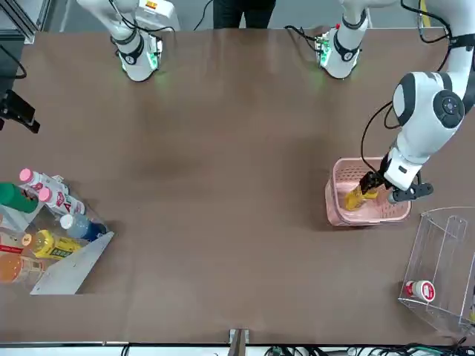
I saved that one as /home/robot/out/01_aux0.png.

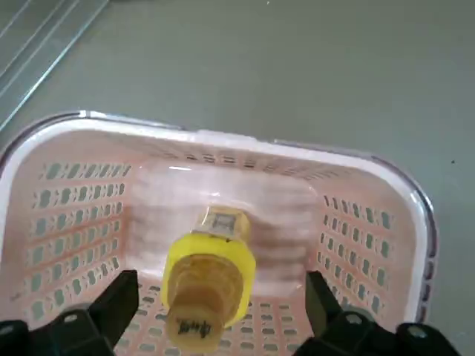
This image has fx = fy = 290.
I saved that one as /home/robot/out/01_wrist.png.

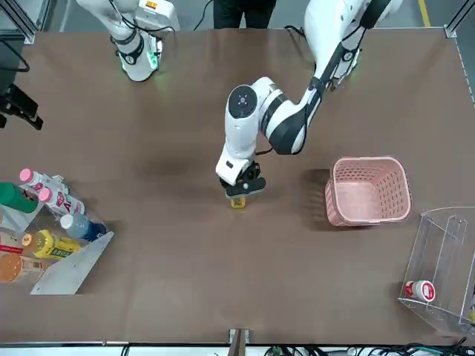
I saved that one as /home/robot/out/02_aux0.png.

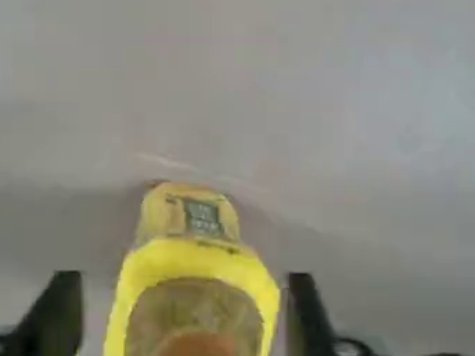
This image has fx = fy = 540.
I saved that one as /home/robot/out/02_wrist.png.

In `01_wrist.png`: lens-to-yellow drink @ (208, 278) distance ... 16 centimetres
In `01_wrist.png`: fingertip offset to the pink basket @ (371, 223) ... 12 centimetres right, 1 centimetre up, 8 centimetres forward
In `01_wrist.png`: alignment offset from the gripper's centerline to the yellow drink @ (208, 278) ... 1 centimetre left, 1 centimetre down
